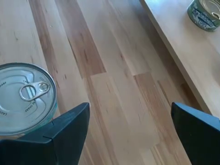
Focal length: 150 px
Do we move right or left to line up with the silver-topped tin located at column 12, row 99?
Left.
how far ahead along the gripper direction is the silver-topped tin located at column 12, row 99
5.2cm.
